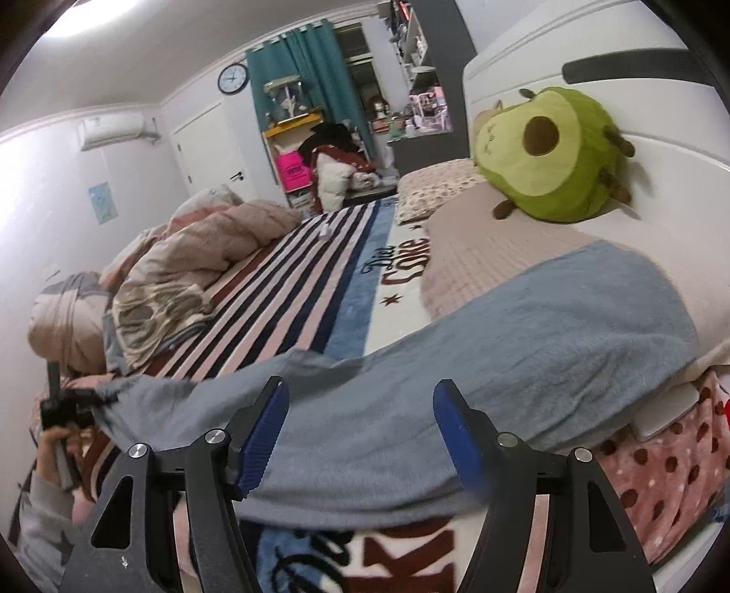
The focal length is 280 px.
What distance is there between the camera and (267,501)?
0.688ft

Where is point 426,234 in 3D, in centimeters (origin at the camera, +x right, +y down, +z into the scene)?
(18.3, -20.3, 72.4)

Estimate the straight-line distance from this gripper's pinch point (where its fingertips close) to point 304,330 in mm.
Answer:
389

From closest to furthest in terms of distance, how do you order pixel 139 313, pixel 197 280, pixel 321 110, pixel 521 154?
pixel 521 154, pixel 139 313, pixel 197 280, pixel 321 110

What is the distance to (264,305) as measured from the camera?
0.66 m

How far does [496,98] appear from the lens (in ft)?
2.37

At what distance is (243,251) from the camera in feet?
3.38

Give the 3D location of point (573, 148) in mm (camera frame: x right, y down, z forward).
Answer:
(350, -263, 298)

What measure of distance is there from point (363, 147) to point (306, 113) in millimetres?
687

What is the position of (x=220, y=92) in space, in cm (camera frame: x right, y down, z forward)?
(-166.1, -261.2, 231.5)

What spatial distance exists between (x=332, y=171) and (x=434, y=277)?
1.74 meters

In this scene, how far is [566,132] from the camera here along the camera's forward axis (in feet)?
0.98

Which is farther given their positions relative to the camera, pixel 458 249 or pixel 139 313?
pixel 139 313

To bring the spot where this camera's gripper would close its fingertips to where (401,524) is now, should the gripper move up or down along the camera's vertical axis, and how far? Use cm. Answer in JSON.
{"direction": "down", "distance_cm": 13.9}

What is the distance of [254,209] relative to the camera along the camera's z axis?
3.456 feet

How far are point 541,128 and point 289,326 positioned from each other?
2.013 ft

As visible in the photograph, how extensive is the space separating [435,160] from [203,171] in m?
3.08

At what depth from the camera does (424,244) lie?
0.67 m

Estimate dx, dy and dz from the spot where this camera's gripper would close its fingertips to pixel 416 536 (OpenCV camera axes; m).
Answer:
(0.045, 0.145, 0.038)

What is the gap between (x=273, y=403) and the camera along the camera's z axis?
0.314 ft

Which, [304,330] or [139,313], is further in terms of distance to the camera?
[139,313]

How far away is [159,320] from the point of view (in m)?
0.58

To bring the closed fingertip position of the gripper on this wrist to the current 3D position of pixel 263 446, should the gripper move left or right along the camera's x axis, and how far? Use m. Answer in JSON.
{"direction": "left", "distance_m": 0.032}

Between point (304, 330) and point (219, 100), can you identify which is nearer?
point (304, 330)

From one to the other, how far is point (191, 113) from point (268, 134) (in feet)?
4.48

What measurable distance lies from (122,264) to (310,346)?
2.774ft

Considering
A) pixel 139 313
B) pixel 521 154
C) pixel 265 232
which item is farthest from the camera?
pixel 265 232
